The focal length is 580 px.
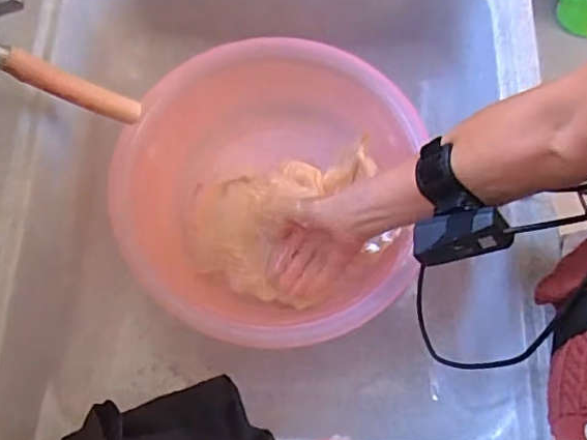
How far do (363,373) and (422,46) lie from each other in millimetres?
407

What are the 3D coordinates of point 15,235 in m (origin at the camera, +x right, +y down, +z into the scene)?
(-0.257, 0.014, 0.541)

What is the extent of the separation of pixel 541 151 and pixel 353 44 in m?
0.416

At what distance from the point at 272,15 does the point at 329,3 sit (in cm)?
7.5

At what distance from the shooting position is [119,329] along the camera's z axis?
69.5 cm

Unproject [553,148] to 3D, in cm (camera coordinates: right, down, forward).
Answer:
(16.9, -4.6, 38.0)

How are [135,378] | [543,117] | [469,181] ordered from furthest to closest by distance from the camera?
[135,378], [469,181], [543,117]

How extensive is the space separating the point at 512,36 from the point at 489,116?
0.795ft

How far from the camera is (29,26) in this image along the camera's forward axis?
24.07 inches

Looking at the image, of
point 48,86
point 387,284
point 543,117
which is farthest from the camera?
point 387,284

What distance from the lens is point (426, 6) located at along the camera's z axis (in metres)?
0.693

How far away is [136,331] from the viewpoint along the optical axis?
0.693 meters

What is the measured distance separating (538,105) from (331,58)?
36.0cm

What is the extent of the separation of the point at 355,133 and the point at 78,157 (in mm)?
334

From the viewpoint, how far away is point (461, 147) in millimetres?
431

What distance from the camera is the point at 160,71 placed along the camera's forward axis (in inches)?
31.22

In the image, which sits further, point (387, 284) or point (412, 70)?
point (412, 70)

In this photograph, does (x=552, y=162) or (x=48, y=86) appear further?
(x=48, y=86)

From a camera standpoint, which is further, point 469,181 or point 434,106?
point 434,106

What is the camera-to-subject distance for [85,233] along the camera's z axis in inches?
26.22

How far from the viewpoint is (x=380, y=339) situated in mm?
687

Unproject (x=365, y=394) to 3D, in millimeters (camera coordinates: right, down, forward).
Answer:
(81, 197, 656)

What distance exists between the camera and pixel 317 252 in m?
0.626
